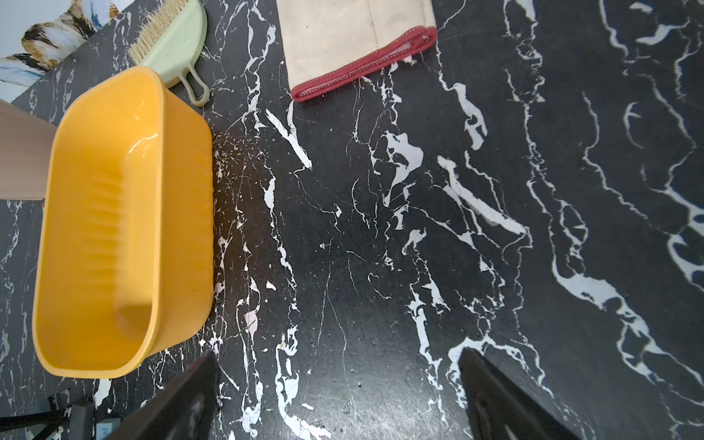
I need to know if pixel (350, 90) is closer than 10 centimeters to the camera. -> No
Give the depth of pixel (495, 215) relative to the camera. A rough figure will do. -> Depth: 17 centimeters.
What's the depth of pixel (437, 45) in this frame? A rough figure will do. -> 20 centimeters, roughly.
What distance separates pixel (482, 32) from the camera? A rough figure will do. -> Its depth is about 19 centimeters.
What's the distance to pixel (234, 51) from the camera position? A rough figure will do. -> I'd say 28 centimeters.
How much is the distance from pixel (482, 32) to pixel (495, 215)? A rough figure will do. -> About 13 centimeters.
How far is pixel (375, 99) away from pixel (622, 116)? A rough figure will do. -> ~16 centimeters
